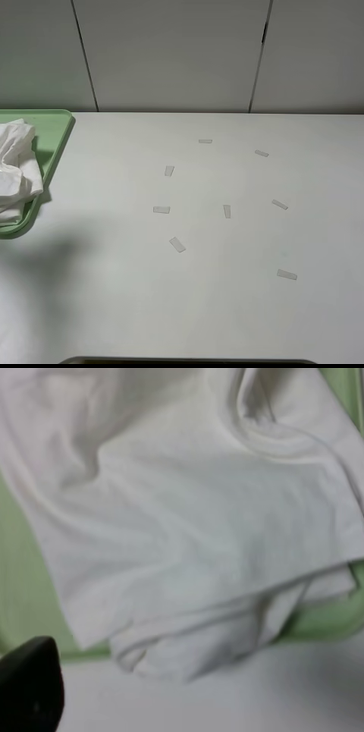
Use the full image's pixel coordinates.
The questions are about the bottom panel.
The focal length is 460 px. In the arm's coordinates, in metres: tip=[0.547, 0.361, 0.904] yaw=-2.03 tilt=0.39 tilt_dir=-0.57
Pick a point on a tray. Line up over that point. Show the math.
Tray: at (344, 618)
Spot straight below the gripper: (231, 606)
Error right in the picture ≈ 0.074 m
Error up in the picture ≈ -0.015 m
Picture right, in the arm's axes = (cos(yaw), sin(yaw)) = (cos(-2.03), sin(-2.03)) = (-0.443, -0.896)
Picture up, in the arm's axes = (-sin(yaw), cos(yaw)) = (0.896, -0.443)
Move = error right × picture right + error up × picture up = 0.074 × (-0.443, -0.896) + (-0.015) × (0.896, -0.443) = (-0.046, -0.060) m
Target = tip + move = (0.547, 0.361) + (-0.046, -0.060) = (0.501, 0.301) m
Distance to move = √((-0.046)² + (-0.060)²) = 0.076 m
Lined up to begin with (within 0.02 m)? 0.076 ≥ 0.02, so no
